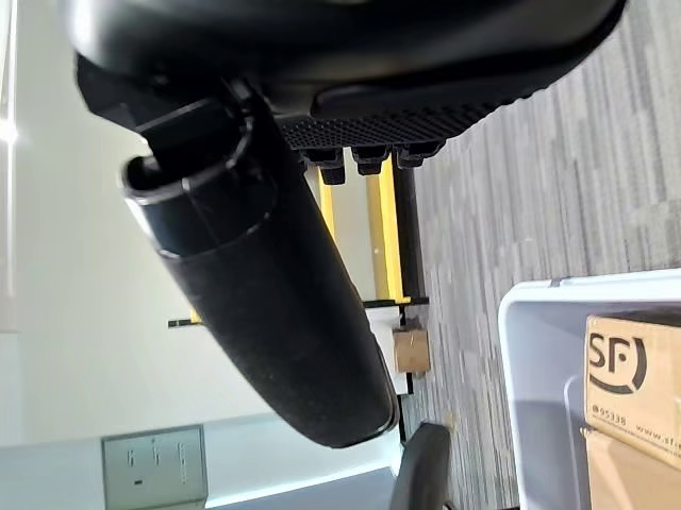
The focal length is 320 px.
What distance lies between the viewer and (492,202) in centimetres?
123.1

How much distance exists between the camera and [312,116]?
6.1 centimetres

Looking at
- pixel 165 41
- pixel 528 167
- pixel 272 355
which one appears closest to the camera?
pixel 165 41

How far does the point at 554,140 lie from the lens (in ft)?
3.042

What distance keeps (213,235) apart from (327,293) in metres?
0.026

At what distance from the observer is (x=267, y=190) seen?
0.180ft

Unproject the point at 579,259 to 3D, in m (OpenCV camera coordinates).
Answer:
(0.659, -0.013, 0.884)

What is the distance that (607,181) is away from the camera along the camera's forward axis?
31.22 inches

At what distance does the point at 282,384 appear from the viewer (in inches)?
2.80

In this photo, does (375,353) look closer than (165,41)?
No

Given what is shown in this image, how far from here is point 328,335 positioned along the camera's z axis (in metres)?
0.069

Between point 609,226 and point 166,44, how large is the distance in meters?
1.026

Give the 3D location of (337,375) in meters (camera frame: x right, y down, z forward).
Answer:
(0.000, 0.026, 0.075)

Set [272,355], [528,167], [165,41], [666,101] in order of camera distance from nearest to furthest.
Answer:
[165,41]
[272,355]
[666,101]
[528,167]

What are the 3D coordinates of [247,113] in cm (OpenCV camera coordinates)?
(-1.4, -2.3, 5.0)

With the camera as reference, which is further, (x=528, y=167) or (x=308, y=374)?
(x=528, y=167)

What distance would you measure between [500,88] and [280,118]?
1.55 inches

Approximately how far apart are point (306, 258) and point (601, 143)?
102.9cm

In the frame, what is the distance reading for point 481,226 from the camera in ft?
4.291

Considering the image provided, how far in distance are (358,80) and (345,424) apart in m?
0.076

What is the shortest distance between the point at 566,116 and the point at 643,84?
19.6 centimetres

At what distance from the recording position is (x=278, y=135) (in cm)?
5.6

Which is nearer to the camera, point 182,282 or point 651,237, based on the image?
point 182,282
